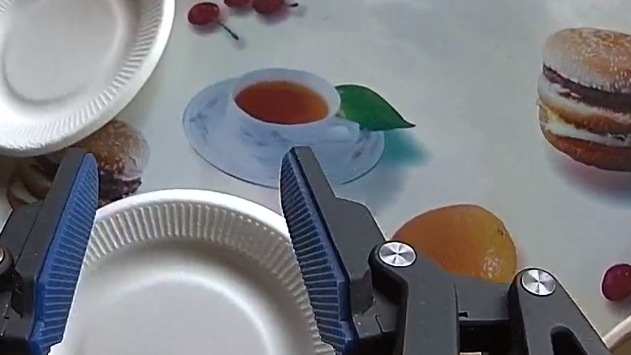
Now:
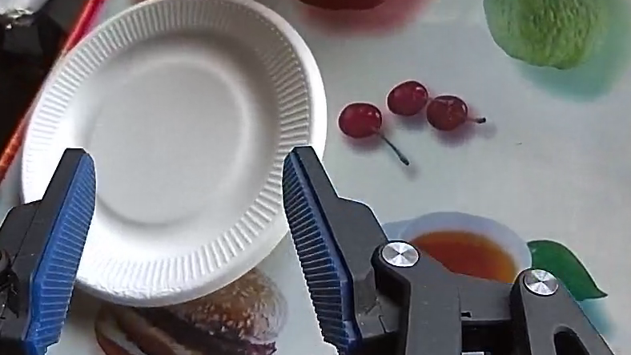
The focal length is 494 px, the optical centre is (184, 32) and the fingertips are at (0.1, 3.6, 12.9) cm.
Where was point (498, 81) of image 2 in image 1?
out of view
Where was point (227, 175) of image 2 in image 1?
[105, 59]
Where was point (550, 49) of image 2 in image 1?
out of view
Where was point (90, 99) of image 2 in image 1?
[8, 23]
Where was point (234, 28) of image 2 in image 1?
out of view
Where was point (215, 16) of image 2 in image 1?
out of view
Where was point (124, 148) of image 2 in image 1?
[31, 53]
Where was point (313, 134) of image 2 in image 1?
[165, 25]
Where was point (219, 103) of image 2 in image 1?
[101, 13]
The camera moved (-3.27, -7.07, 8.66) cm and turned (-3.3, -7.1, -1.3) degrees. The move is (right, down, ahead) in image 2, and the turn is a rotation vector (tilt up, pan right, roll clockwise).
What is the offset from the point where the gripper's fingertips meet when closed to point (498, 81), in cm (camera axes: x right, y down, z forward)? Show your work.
Match in image 1: out of view, so can't triangulate
Depth by eye: about 19.7 cm
Right of the camera: about 14.7 cm
Down from the camera: about 2.3 cm
From the fingertips = (right, down, depth) - fingertips = (14.7, 2.3, 19.7) - (0.1, 3.6, 12.9) = (14.6, -1.3, 6.8) cm
Is that point where the fingertips would close? no
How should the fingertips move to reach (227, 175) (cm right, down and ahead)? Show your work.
Match in image 1: (105, 59)
Lens distortion: small
Corrected for the turn = (105, 59) rotated by (3.3, 7.1, 1.3) degrees = (167, 29)
Disparity in y = 29 - 175 = -146 px
Pixels from centre = 29 - 32 = -3 px
Depth = (focal length * move down - pixels from centre * move ahead) / disparity = (494 * (-7.07) - (-3) * 8.66) / (-146) = (-3492.58 - (-25.98)) / (-146) = -3466.6 / (-146) = 23.7 cm
Right of the camera: about 2.1 cm
Down from the camera: about 7.1 cm
From the fingertips = (right, down, depth) - fingertips = (2.1, 7.1, 23.7) - (0.1, 3.6, 12.9) = (2.0, 3.5, 10.8) cm
Is that point where the fingertips would close? no
